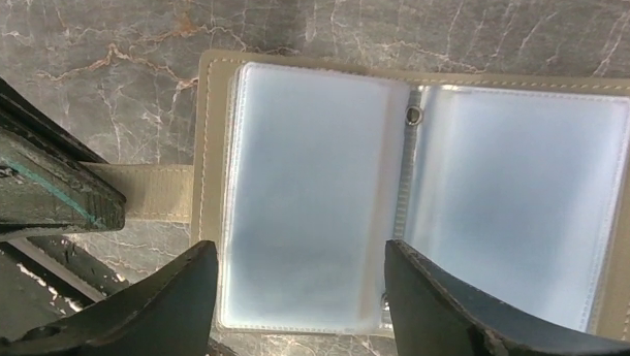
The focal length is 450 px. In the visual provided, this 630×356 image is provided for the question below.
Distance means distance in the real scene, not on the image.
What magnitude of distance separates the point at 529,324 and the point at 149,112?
195mm

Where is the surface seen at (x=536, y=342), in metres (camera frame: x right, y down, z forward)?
(0.033, 0.024, 0.065)

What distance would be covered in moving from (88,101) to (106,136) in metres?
0.023

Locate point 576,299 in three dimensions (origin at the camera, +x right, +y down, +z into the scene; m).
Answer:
(0.087, 0.041, 0.148)

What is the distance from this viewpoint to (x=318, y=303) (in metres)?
0.162

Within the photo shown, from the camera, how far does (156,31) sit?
21.5 cm

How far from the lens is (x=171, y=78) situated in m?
0.213

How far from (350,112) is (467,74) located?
0.045 meters

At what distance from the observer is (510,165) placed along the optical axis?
0.495ft

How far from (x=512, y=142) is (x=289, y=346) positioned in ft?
0.416

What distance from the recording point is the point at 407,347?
11.7 centimetres

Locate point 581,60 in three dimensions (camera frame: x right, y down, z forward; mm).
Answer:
(87, -38, 148)

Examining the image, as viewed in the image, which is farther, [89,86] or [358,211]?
[89,86]

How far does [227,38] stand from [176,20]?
1.21 inches

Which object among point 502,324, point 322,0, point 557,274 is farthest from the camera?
point 322,0

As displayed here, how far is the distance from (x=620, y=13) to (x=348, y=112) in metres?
0.090

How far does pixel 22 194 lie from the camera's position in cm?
13.0

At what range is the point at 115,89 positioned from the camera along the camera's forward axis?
0.228 m

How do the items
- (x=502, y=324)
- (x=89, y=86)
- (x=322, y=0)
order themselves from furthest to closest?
1. (x=89, y=86)
2. (x=322, y=0)
3. (x=502, y=324)

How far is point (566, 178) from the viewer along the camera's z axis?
0.147 meters

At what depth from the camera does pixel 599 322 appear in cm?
14.8

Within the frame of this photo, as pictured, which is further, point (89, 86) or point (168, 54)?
point (89, 86)
